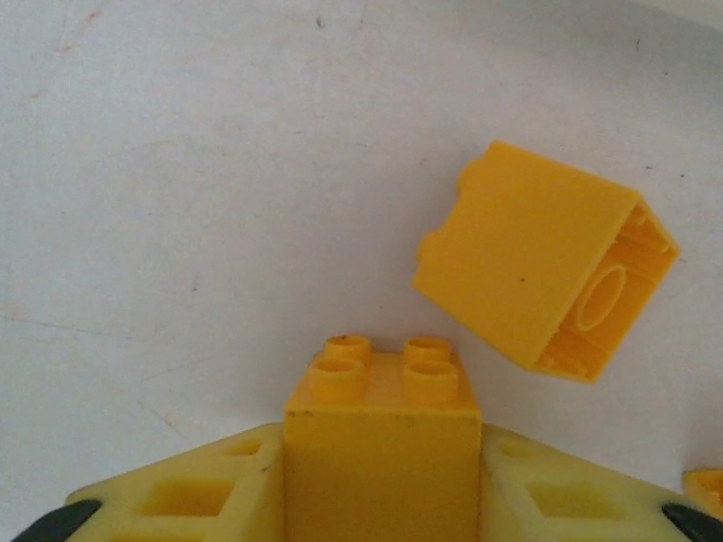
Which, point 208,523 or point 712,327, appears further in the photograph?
point 712,327

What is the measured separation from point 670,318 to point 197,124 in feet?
0.36

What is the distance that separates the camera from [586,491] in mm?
70

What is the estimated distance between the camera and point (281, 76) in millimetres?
105

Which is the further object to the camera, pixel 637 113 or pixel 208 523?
pixel 637 113

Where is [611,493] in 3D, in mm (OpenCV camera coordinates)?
(34, 30, 67)

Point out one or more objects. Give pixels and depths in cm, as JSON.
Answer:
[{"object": "four-stud yellow brick", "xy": [379, 411], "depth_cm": 8.0}]

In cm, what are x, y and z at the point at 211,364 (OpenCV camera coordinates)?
(-3.4, 2.1, 11.5)

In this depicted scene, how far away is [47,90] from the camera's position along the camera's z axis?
0.365 feet

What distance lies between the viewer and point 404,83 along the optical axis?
0.337 feet

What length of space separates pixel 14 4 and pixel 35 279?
0.06 metres

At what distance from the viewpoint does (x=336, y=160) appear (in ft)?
0.35

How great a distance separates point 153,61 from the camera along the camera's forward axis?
0.11 m

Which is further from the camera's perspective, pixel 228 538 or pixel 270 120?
pixel 270 120

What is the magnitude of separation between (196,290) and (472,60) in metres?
0.08

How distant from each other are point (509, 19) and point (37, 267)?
0.385 feet

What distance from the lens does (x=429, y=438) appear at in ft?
0.26

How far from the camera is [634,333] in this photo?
104 millimetres
